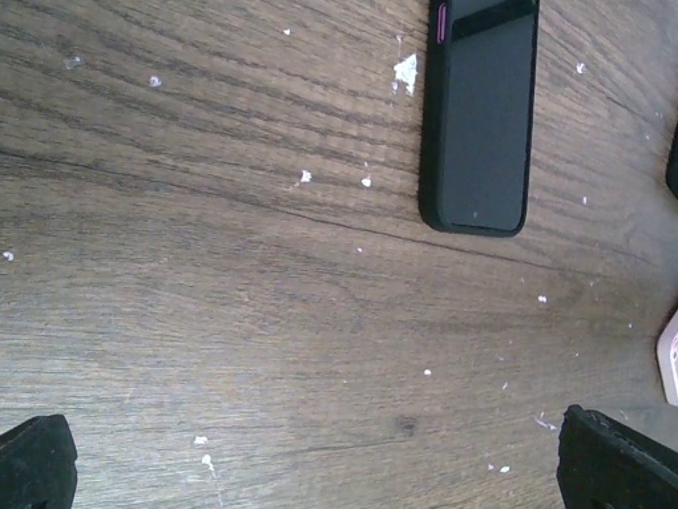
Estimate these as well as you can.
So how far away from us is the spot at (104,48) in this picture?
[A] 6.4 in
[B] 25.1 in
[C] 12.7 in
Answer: A
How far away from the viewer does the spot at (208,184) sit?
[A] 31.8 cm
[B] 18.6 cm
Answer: B
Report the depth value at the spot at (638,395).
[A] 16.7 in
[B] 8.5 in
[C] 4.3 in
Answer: A
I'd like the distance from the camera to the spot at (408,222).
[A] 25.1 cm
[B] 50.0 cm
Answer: A
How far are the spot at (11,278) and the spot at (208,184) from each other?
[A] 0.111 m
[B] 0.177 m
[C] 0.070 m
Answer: C
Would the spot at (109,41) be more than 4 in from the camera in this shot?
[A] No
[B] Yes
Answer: B
